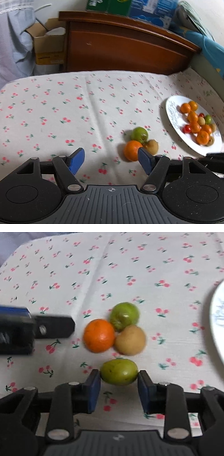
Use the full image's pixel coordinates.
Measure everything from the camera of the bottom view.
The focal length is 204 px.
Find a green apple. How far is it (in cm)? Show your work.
Pixel: (124, 316)
Opposite edges: (109, 322), (138, 309)
Size in the image = √((138 − 109)² + (322 − 309)²) = 32 px
Physical size ≈ 3.1 cm
Depth = focal length × physical size ÷ size in the image = 204 × 3.1 ÷ 32 = 19.8 cm
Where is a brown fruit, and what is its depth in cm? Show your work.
Pixel: (130, 340)
Opposite edges: (118, 352), (143, 331)
Size in the image = √((143 − 118)² + (352 − 331)²) = 33 px
Physical size ≈ 3.1 cm
Depth = focal length × physical size ÷ size in the image = 204 × 3.1 ÷ 33 = 19.2 cm
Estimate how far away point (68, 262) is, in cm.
31.8
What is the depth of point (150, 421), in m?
0.157
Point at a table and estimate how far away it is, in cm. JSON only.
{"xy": [148, 258], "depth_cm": 28.6}
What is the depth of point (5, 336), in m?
0.099
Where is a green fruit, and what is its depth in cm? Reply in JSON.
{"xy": [119, 371], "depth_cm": 14.1}
